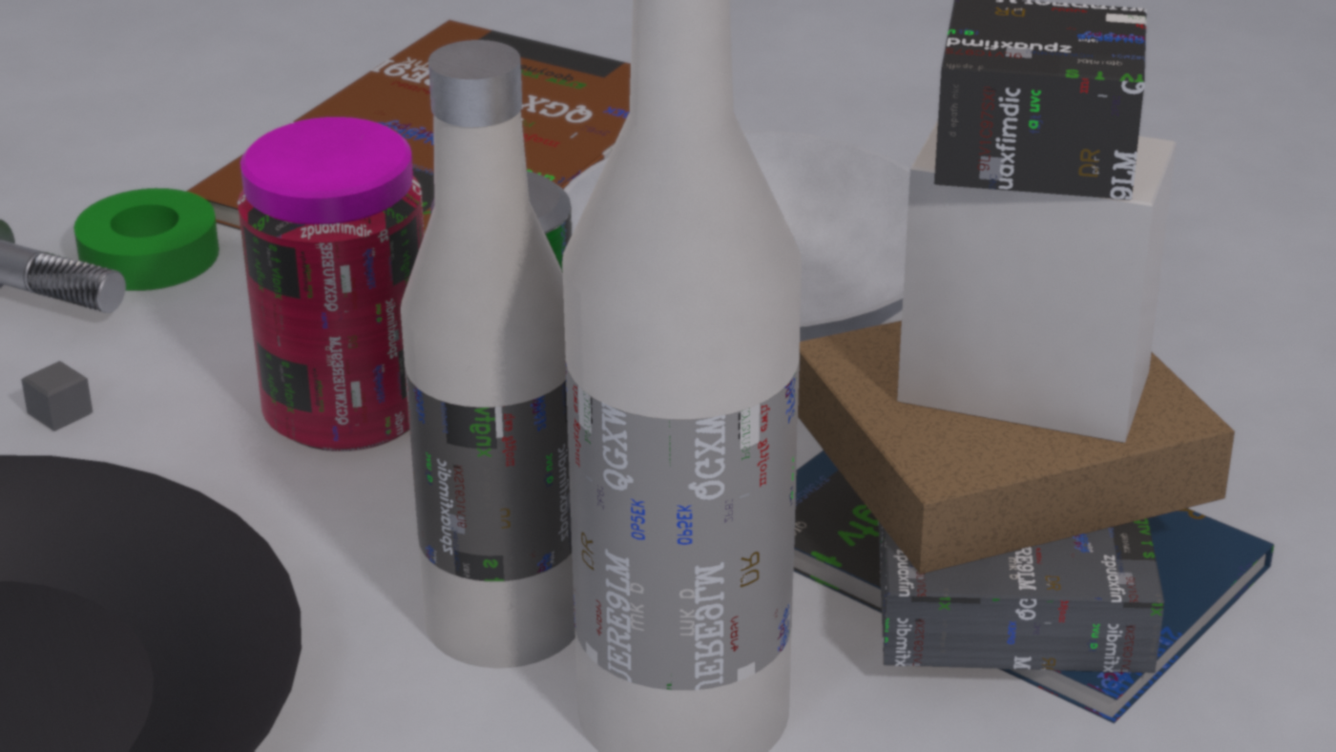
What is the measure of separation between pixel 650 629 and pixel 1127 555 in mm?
184

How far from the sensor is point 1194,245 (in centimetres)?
115.0

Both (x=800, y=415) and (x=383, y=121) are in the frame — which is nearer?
(x=800, y=415)

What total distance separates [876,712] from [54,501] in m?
0.334

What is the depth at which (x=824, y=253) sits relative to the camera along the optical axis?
1.133 meters

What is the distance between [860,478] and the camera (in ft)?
2.940

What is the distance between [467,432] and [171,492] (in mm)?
168

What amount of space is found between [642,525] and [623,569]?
0.021 meters

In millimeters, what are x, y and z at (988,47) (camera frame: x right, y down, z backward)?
(108, -111, -820)

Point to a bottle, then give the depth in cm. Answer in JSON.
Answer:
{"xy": [488, 381], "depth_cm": 82.2}

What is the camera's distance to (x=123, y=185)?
1.207 meters

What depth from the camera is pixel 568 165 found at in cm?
119.6

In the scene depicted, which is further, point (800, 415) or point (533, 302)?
point (800, 415)

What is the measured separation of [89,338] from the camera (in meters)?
1.085

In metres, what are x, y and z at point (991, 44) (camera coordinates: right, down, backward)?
(0.110, -0.113, -0.822)

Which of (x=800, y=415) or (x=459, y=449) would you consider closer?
(x=459, y=449)

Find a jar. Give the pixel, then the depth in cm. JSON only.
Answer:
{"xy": [330, 278], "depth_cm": 95.7}

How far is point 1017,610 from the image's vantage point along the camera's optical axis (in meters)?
0.854

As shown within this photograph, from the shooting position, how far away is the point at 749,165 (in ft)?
2.440
